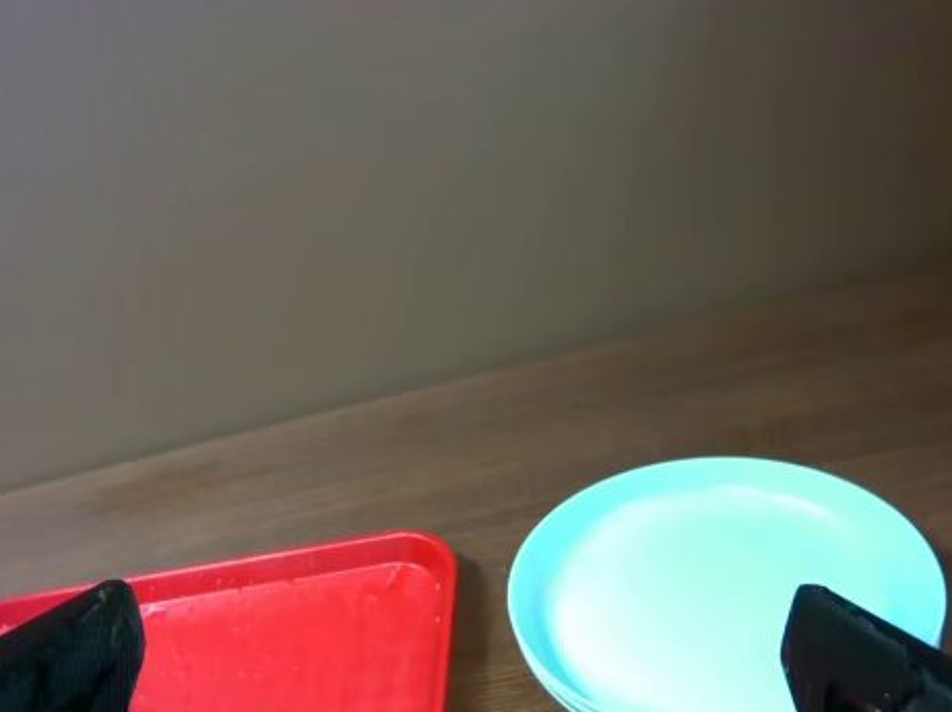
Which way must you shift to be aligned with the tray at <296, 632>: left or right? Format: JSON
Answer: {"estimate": "left"}
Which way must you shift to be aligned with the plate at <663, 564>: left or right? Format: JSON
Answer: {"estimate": "right"}
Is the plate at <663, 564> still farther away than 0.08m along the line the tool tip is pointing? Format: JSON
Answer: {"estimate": true}
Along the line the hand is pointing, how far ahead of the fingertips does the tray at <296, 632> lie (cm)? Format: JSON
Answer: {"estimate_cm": 21.0}
